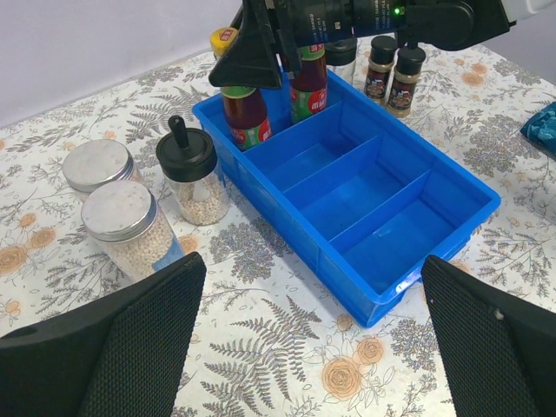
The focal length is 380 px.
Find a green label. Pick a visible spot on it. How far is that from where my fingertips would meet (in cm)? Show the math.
Where the fingertips would meet: at (314, 259), depth ≈ 14.9 cm
Green label: at (308, 102), depth ≈ 51.3 cm
Forward = object depth - fingertip depth = 51.3 - 14.9 = 36.4 cm
Right of the fingertips ≈ -1.3 cm
Down from the fingertips ≈ -17.0 cm
Distance = sqrt(forward^2 + right^2 + down^2) = sqrt(36.4^2 + (-1.3)^2 + (-17.0)^2) = 40.2 cm
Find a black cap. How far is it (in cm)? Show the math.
Location: (186, 151)
Opposite edges: (160, 139), (212, 170)
Apparent size = sqrt((212 - 160)^2 + (170 - 139)^2) = 61 px
True size ≈ 6.7 cm
Distance = focal length * true size / apparent size = 380 * 6.7 / 61 = 41.7 cm
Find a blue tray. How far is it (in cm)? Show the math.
Location: (373, 234)
Opposite edges: (273, 226), (394, 118)
Apparent size = sqrt((394 - 273)^2 + (226 - 118)^2) = 162 px
True size ≈ 20.4 cm
Distance = focal length * true size / apparent size = 380 * 20.4 / 162 = 47.9 cm
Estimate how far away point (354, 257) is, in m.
0.453
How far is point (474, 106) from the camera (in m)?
0.633
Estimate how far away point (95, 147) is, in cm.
34.4
